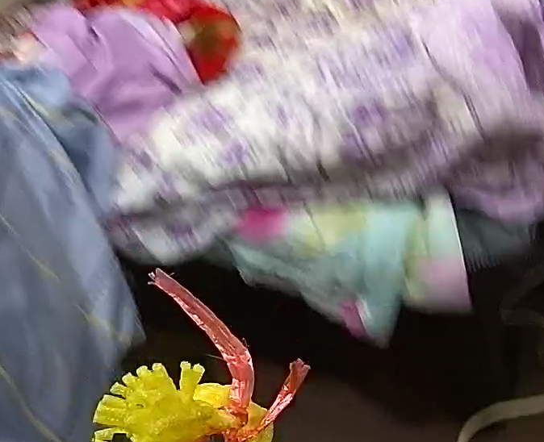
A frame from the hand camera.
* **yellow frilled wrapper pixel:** column 168, row 422
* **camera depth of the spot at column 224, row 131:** 51.4 cm
